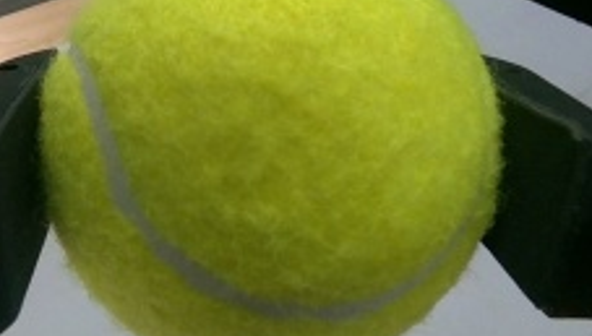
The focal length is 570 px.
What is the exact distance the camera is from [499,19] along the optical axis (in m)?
0.559

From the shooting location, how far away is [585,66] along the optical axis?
518 millimetres

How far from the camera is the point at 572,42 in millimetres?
544

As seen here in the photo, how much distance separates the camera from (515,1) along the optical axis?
1.930 ft

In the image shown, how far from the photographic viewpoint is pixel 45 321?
268 millimetres

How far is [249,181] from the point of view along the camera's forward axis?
54 millimetres

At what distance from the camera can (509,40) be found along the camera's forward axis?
0.533m

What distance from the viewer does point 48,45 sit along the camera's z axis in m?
0.459
